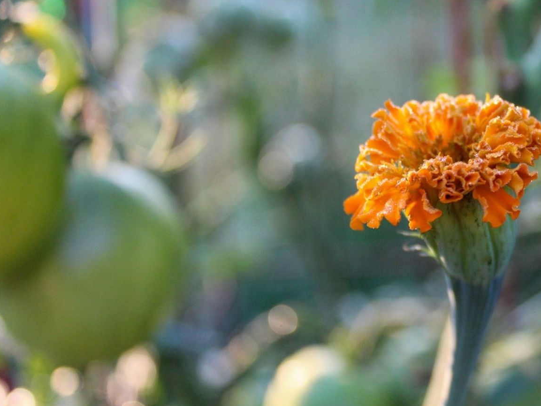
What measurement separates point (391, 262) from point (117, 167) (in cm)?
68

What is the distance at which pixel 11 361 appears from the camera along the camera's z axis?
45 centimetres

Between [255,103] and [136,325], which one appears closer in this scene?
[136,325]

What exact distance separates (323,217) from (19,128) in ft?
1.45

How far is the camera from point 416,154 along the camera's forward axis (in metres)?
0.22

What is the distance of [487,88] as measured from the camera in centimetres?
46

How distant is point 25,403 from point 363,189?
12.7 inches

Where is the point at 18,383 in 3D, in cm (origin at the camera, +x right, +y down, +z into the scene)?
(-17, 12, 44)

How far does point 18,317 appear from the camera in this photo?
1.32 feet

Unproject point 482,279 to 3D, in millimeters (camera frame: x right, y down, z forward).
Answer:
(71, 26, 220)

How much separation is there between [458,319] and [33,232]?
0.76 ft

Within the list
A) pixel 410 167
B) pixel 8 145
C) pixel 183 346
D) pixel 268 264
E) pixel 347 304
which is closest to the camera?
pixel 410 167

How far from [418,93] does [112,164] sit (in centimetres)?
104

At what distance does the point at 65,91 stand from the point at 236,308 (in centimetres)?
55

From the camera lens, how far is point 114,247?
391 millimetres

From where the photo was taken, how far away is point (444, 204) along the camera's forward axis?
21 centimetres

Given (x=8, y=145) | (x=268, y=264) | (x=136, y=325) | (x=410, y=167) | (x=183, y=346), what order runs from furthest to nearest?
(x=268, y=264) > (x=183, y=346) > (x=136, y=325) > (x=8, y=145) > (x=410, y=167)

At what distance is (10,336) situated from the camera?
419 mm

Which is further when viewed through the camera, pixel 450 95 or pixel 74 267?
pixel 450 95

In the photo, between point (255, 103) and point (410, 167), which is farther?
point (255, 103)

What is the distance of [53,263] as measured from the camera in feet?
1.27

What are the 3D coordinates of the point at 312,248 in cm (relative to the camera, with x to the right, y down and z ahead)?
(4, 5, 68)

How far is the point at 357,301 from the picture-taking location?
0.70 m
